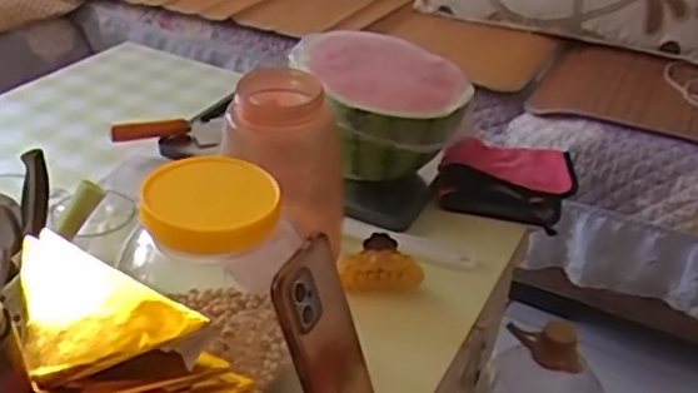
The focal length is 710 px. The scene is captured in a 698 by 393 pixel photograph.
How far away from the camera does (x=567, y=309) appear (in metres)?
1.408

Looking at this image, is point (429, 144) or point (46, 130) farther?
point (46, 130)

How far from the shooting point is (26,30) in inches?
60.76

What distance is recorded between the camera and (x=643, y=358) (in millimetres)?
1365

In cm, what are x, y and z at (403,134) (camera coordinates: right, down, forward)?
(5.8, -6.5, 74.6)

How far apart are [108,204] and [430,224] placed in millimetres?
364

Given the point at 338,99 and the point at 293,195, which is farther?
the point at 338,99

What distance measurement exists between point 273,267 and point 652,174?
0.793m

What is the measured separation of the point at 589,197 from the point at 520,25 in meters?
0.489

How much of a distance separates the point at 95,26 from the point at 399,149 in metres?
1.114

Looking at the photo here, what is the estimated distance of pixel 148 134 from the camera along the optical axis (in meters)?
0.886

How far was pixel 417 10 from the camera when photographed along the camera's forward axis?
63.46 inches

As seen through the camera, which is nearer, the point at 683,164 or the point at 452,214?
the point at 452,214

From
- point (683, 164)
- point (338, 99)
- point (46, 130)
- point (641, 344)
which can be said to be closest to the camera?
point (338, 99)

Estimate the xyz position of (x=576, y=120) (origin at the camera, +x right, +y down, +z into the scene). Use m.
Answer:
(0.380, -0.127, 1.182)

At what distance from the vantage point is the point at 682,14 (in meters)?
1.546

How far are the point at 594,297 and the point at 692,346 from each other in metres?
0.212

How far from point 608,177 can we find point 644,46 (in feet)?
1.379

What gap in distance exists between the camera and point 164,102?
987 mm

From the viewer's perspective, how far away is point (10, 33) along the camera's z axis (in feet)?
4.942

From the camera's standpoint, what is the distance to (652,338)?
4.493ft

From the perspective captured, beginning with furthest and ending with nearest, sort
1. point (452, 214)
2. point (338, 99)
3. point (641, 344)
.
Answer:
point (641, 344), point (452, 214), point (338, 99)

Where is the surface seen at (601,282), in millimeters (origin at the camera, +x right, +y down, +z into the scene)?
(447, 152, 1252)
